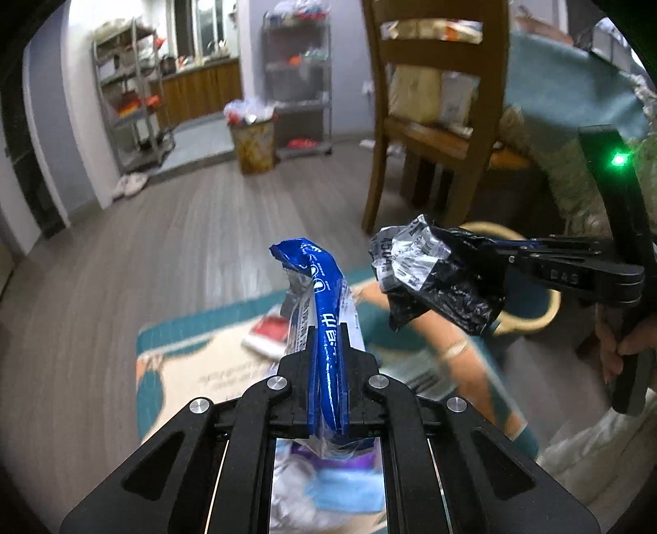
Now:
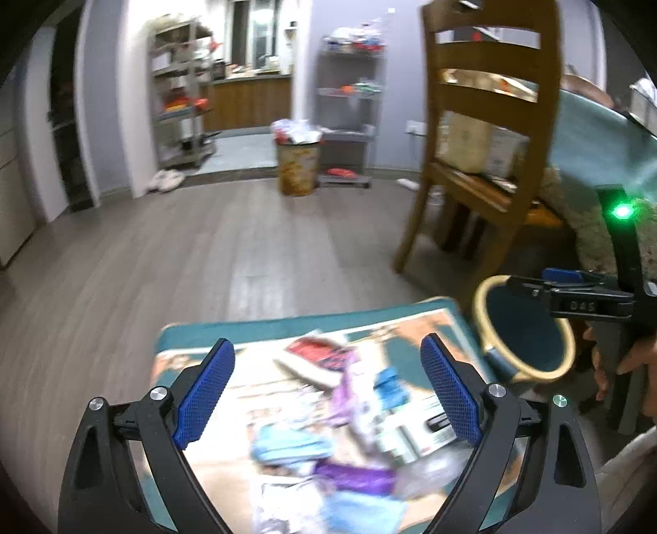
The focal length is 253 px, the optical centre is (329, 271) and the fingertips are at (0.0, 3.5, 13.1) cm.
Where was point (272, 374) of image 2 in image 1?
[242, 358]
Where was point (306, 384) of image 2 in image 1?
[275, 363]
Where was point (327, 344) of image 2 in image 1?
[288, 319]
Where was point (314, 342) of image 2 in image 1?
[276, 320]
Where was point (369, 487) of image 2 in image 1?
[351, 463]
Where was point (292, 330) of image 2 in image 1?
[256, 310]
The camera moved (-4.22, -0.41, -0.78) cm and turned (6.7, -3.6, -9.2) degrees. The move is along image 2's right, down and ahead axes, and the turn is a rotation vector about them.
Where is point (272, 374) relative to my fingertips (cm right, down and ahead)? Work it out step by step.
In image 1: (242, 358)
Lens distortion: too large to triangulate
Depth by eye ≈ 31.9 cm
Right of the camera ≈ -7.7 cm
Down from the camera ≈ 14.1 cm
Offset = (right, down, depth) - fingertips = (-7.7, 14.1, 31.9) - (0.0, 3.5, 13.1) = (-7.7, 10.6, 18.8) cm
Would closing now pinch that exact spot? no
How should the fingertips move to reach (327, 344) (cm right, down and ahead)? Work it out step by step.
In image 1: (288, 319)
Lens distortion: small
Corrected for the turn = (288, 319) rotated by (-6.7, 3.6, 9.2) degrees = (294, 344)
Parallax in x = 294 - 327 = -33 px
Pixels from centre = 294 - 329 = -35 px
Depth = (focal length × move right - pixels from centre × move ahead) / parallax = (253 × (-4.22) - (-35) × (-0.78)) / (-33) = (-1067.66 - 27.3) / (-33) = -1094.96 / (-33) = 33.2 cm
Right of the camera ≈ -0.3 cm
Down from the camera ≈ 9.8 cm
Offset = (right, down, depth) - fingertips = (-0.3, 9.8, 33.2) - (0.0, 3.5, 13.1) = (-0.3, 6.3, 20.1) cm
Would closing now pinch that exact spot? no
